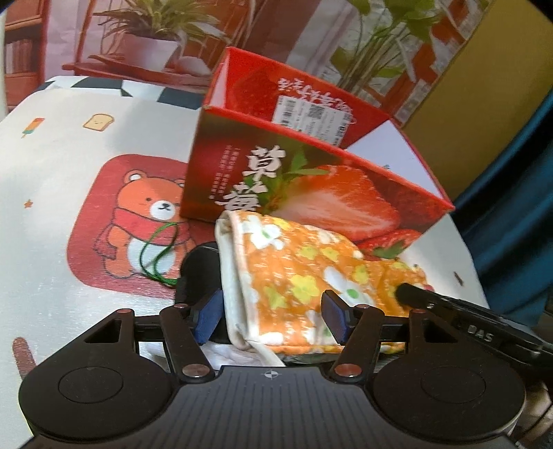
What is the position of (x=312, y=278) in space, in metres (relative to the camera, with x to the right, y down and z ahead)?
(0.029, 0.032, 0.181)

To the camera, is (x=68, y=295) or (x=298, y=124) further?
(x=298, y=124)

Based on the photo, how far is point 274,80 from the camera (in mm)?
346

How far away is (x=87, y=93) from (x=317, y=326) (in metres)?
0.495

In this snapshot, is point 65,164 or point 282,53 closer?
point 65,164

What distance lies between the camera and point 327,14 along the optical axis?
414 mm

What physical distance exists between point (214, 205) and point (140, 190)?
0.091 m

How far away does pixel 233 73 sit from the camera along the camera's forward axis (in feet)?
1.094

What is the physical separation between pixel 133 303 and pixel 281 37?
1.938ft

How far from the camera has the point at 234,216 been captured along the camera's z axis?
19.2 cm

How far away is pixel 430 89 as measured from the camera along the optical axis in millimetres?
551

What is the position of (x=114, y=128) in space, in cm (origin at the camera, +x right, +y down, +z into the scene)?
(-22.4, -14.9, 29.6)

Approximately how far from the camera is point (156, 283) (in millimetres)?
209

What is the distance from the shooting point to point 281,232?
203 millimetres

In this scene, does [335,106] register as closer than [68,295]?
No

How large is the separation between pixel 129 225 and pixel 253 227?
0.131 m

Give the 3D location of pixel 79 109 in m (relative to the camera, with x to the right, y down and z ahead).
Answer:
(-0.306, -0.196, 0.290)

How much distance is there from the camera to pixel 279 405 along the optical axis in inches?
1.89

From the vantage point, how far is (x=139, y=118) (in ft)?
1.069

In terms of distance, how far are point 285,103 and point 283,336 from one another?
360mm

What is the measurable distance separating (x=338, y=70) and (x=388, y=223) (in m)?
0.465

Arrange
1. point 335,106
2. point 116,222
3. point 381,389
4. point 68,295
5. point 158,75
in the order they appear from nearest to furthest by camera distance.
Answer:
point 381,389
point 68,295
point 116,222
point 335,106
point 158,75

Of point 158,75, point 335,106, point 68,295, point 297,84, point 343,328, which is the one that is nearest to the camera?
point 343,328
